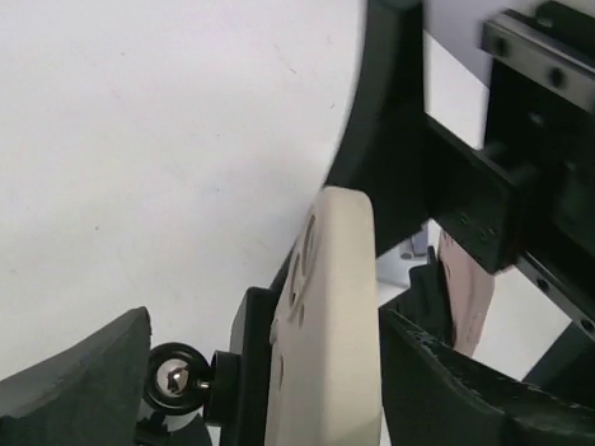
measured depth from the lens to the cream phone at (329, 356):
9.9 centimeters.
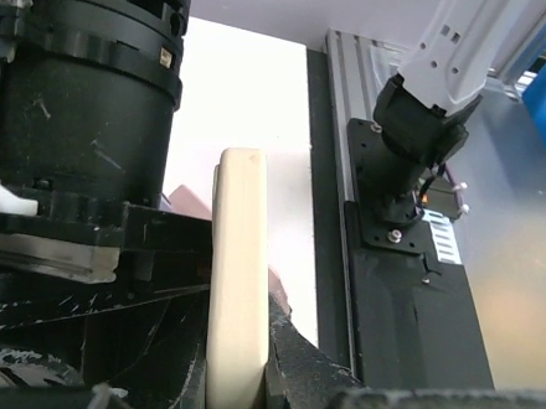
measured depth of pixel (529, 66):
78.9 centimeters.
